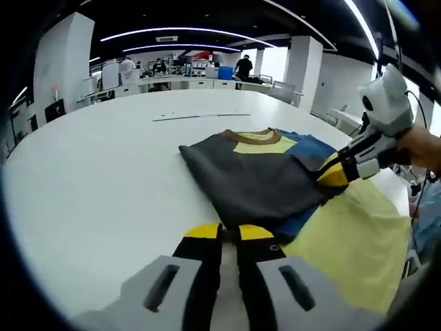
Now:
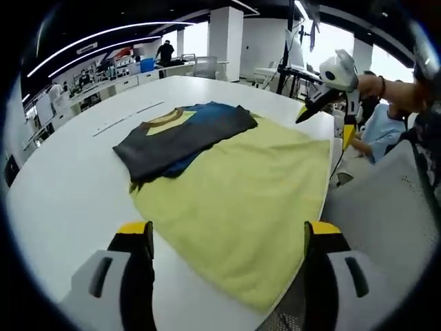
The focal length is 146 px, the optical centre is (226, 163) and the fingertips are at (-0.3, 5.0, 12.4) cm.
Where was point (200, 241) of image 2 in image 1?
out of view
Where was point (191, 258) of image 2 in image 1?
out of view
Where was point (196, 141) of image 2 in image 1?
[308, 189]
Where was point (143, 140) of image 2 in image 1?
[230, 156]
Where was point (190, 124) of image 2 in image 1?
[294, 158]
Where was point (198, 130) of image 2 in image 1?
[306, 172]
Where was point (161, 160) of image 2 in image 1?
[263, 202]
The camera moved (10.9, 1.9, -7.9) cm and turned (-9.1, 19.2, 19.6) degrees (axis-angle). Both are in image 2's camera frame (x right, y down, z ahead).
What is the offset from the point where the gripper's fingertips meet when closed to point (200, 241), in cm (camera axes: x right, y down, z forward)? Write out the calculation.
Same point in image 1: out of view, so can't triangulate
Depth by eye: about 14.8 cm
Right of the camera: about -3.1 cm
Down from the camera: about 9.0 cm
From the fingertips = (right, down, depth) - fingertips = (-3.1, 9.0, 14.8) - (-0.3, 5.0, 12.4) = (-2.8, 4.0, 2.4) cm
Between the fingers? no
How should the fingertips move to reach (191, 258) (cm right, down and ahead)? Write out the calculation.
Same point in image 1: out of view, so can't triangulate
Depth by eye: about 13.1 cm
Right of the camera: about -3.9 cm
Down from the camera: about 10.5 cm
From the fingertips = (right, down, depth) - fingertips = (-3.9, 10.5, 13.1) - (-0.3, 5.0, 12.4) = (-3.6, 5.5, 0.7) cm
Between the fingers? no
